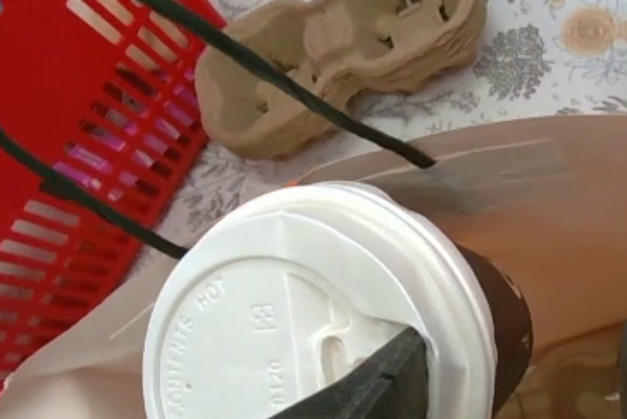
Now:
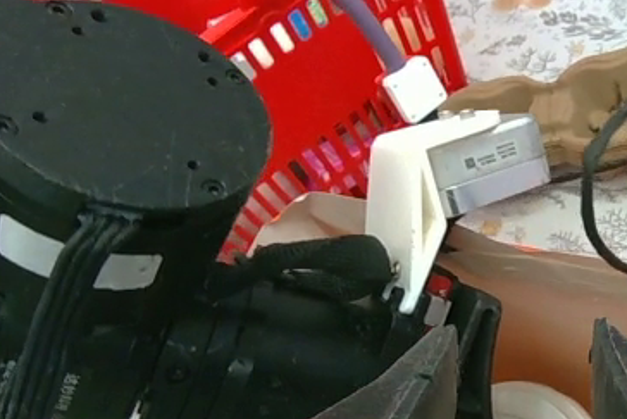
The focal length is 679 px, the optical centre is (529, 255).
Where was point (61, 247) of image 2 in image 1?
out of view
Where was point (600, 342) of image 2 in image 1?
on the gripper
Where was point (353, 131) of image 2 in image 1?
[107, 123]
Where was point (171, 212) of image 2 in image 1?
moved
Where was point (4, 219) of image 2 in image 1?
out of view
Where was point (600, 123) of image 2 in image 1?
[390, 30]
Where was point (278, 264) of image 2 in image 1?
moved
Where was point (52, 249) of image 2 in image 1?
out of view
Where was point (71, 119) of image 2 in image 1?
out of view
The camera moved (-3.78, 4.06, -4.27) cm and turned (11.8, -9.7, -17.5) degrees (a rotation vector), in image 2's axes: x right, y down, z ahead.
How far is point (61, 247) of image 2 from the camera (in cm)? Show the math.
Same point in image 1: out of view, so can't triangulate
Depth ≈ 13.5 cm
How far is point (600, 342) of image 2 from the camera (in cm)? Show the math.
Same point in image 1: it moves with the camera, so can't triangulate
Depth ≈ 13.5 cm
